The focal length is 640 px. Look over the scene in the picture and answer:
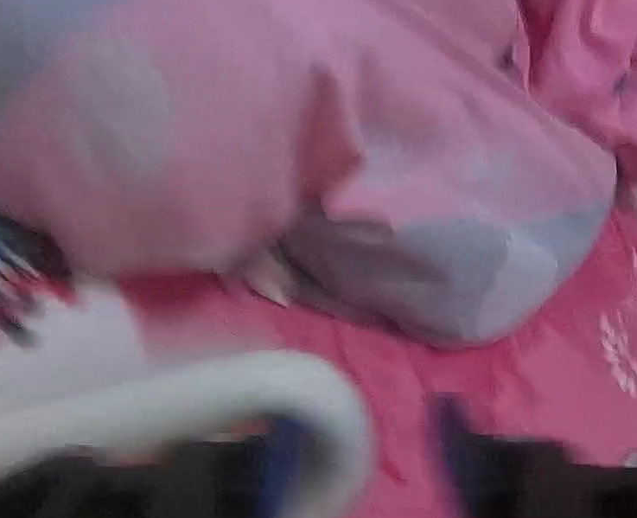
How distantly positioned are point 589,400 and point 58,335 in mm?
315

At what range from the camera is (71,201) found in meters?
0.229

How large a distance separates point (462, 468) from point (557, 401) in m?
0.306

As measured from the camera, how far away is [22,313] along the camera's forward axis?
248 millimetres

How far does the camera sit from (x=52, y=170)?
0.744 feet

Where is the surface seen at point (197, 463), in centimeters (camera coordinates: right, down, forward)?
(-1.8, 2.9, 8.9)

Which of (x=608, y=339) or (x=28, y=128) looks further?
(x=608, y=339)

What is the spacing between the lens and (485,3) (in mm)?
308

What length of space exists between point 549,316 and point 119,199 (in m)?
0.291

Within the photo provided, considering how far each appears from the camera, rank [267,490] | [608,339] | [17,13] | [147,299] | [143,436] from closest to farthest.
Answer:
[267,490], [143,436], [17,13], [147,299], [608,339]

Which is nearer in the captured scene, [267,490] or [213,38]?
[267,490]

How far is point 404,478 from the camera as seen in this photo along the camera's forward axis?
297 mm

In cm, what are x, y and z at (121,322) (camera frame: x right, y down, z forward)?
(-8.5, 2.7, 26.9)

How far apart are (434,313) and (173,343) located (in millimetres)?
122

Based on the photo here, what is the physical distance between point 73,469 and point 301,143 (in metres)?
0.174

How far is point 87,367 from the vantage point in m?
0.252

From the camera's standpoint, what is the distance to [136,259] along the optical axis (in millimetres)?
247

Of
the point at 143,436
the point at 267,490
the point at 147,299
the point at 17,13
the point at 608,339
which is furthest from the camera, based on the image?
the point at 608,339

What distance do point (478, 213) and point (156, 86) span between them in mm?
150

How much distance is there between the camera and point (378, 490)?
28.8 cm

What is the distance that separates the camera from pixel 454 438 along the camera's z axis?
0.100 meters

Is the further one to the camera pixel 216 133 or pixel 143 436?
pixel 216 133

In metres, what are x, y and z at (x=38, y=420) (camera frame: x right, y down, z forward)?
(-0.065, 0.037, 0.136)
